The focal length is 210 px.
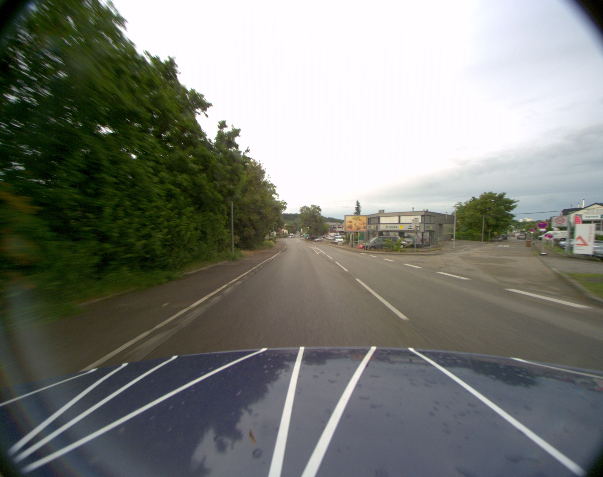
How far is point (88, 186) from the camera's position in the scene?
5501 mm

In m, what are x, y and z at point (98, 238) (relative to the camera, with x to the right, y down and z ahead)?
(-5.15, -0.05, 5.34)

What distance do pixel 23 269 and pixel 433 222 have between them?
45.7 m

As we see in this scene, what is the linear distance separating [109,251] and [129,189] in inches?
79.7

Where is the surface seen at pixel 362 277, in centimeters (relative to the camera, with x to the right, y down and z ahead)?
(236, 143, 836)

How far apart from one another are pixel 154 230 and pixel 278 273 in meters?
5.31

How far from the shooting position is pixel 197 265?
997 centimetres

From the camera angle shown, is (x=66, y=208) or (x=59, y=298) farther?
(x=66, y=208)

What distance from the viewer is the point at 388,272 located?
31.2ft

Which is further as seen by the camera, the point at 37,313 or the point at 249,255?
the point at 249,255

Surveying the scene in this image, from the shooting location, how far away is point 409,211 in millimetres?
37030

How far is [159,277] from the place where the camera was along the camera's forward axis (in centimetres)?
728

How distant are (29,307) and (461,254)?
82.2ft

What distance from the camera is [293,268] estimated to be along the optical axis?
1181 centimetres

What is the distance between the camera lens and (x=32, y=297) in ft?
12.2

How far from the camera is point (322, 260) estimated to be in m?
14.7

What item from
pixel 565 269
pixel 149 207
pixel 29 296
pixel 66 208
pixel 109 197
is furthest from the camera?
pixel 565 269

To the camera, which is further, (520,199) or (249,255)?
(520,199)

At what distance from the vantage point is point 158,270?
7.58 m

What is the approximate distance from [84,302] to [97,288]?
1.44 ft

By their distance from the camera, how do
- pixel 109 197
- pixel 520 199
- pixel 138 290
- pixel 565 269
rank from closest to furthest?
pixel 109 197 < pixel 138 290 < pixel 565 269 < pixel 520 199

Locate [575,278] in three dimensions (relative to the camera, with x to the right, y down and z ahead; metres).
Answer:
(9.42, 1.29, 7.30)

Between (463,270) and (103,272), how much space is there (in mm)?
13401
